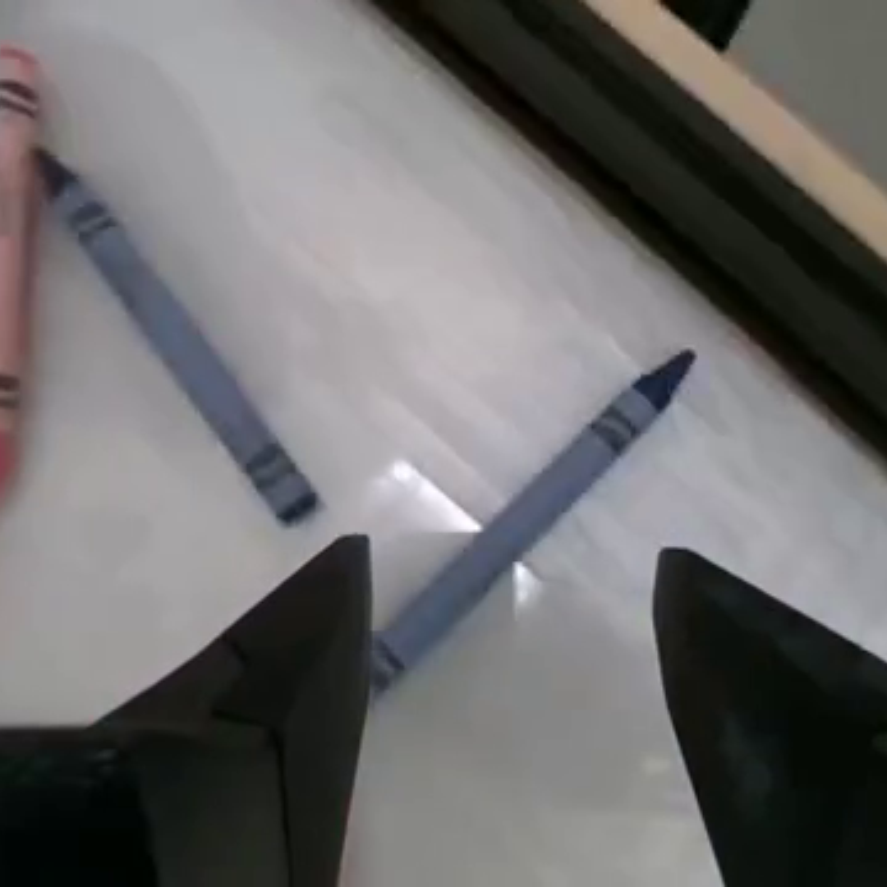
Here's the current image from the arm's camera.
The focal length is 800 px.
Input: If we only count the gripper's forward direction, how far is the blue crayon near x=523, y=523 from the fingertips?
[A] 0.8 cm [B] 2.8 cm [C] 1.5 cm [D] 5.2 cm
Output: [D]
